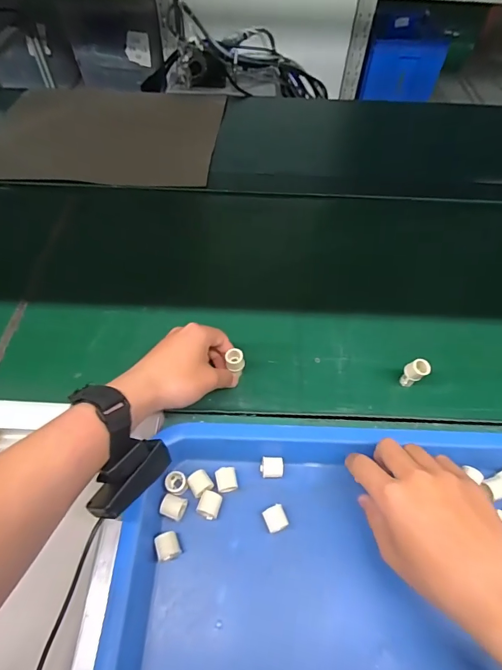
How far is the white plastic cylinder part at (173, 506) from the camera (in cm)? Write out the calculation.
Opposite edges: (160, 502), (185, 511)
Physical size ≈ 2.4 cm
Size in pixels = √((185 − 160)² + (511 − 502)²) = 27 px
Focal length ≈ 380 px
Distance from the camera = focal length × physical size / size in pixels = 380 × 2.4 / 27 = 33.8 cm
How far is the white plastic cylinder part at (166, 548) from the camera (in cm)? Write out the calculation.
Opposite edges: (163, 532), (171, 560)
Physical size ≈ 2.5 cm
Size in pixels = √((171 − 163)² + (560 − 532)²) = 29 px
Distance from the camera = focal length × physical size / size in pixels = 380 × 2.5 / 29 = 32.8 cm
